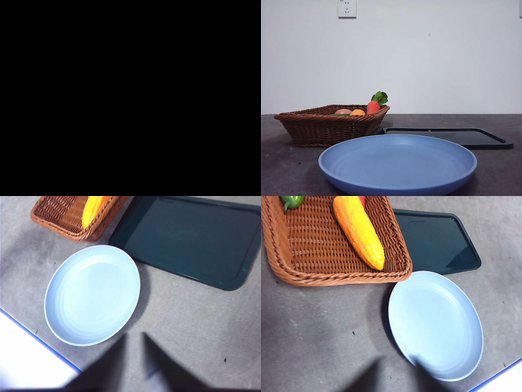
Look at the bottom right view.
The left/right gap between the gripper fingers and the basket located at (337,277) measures 7.5 cm left.
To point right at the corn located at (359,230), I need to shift 5.9 cm left and 6.9 cm up.
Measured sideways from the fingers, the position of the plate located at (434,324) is 6.9 cm right.
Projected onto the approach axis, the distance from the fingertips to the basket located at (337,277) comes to 16.0 cm.
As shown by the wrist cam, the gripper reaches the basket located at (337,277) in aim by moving up.
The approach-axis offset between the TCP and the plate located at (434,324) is 25.9 cm.
